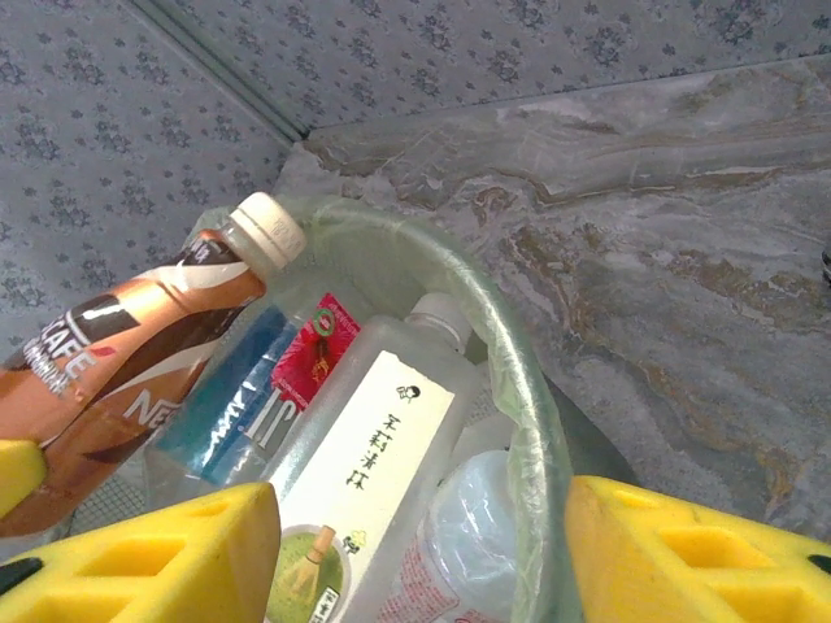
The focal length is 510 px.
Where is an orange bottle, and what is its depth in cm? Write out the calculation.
Pixel: (94, 383)
Edge pixels: (77, 306), (176, 408)
Apparent span = sqrt((176 - 77)^2 + (408 - 306)^2) = 142 px
Actual span: about 5.4 cm
Depth = focal length * actual span / apparent span = 510 * 5.4 / 142 = 19.4 cm
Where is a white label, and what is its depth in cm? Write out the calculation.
Pixel: (351, 489)
Edge pixels: (304, 472), (393, 518)
Apparent span = sqrt((393 - 304)^2 + (518 - 472)^2) = 100 px
Actual span: about 3.4 cm
Depth = focal length * actual span / apparent span = 510 * 3.4 / 100 = 17.3 cm
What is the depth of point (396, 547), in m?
0.172
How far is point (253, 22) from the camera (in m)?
0.666
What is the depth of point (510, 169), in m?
0.561
